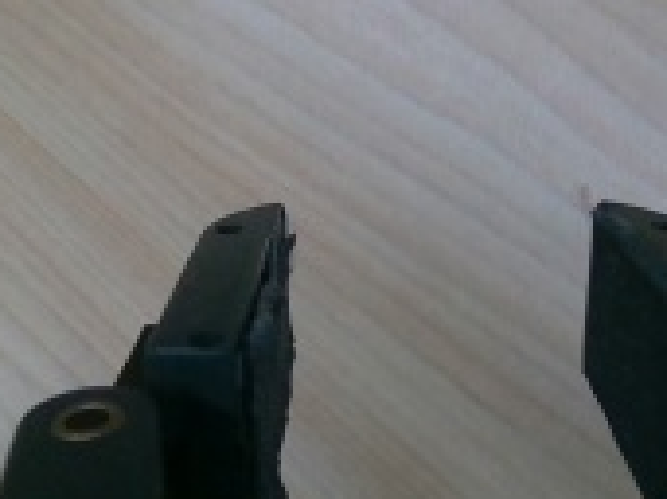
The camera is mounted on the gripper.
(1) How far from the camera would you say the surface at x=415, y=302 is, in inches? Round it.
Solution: approximately 7 in
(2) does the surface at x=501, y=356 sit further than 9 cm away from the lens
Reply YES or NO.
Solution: YES
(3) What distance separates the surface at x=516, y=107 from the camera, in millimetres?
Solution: approximately 179 mm
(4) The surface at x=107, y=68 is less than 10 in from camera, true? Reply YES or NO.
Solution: YES
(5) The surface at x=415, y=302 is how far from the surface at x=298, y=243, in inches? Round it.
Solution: approximately 1 in
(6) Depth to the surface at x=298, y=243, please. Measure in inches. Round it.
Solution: approximately 7 in
